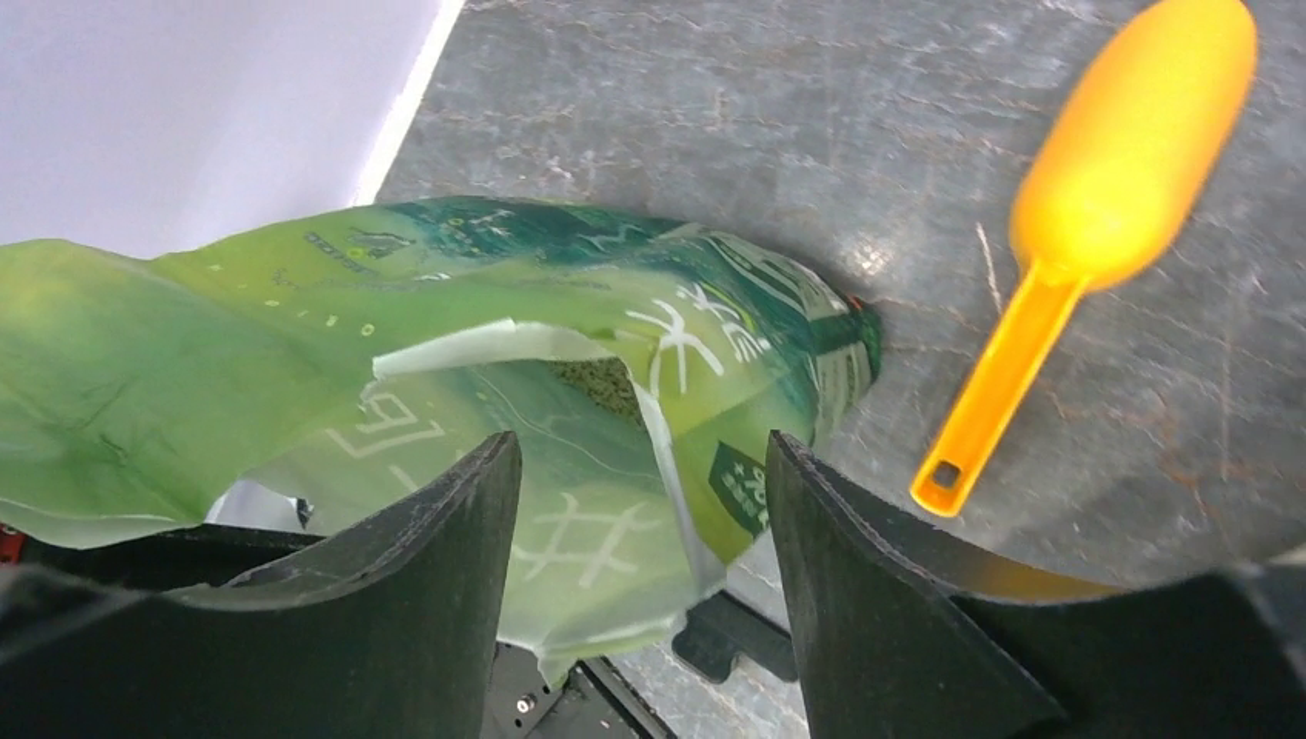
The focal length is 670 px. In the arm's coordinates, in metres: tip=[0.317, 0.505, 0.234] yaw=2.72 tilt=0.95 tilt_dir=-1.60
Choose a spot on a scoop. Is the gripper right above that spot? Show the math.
Scoop: pixel (1149, 114)
Spot straight below the gripper: (641, 449)
Offset right in the image ≈ 0.120 m
Offset up in the image ≈ 0.108 m
Image right, in the arm's axes = (cos(yaw), sin(yaw)) = (cos(2.72), sin(2.72)) = (-0.912, 0.409)
Image up, in the arm's axes = (-sin(yaw), cos(yaw)) = (-0.409, -0.912)
Move = offset right × image right + offset up × image up = 0.120 × (-0.912, 0.409) + 0.108 × (-0.409, -0.912) = (-0.154, -0.049) m
Goal = tip + move = (0.317, 0.505) + (-0.154, -0.049) = (0.163, 0.456) m
Length of the move = √((-0.154)² + (-0.049)²) = 0.162 m
Lined up (within 0.02 m)? 0.162 ≥ 0.02, so no
